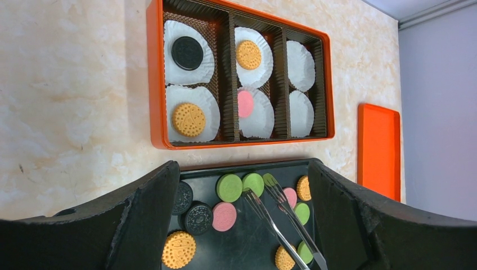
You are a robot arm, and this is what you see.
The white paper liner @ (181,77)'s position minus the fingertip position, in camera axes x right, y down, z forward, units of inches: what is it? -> (-3.4, -4.0, 7.6)
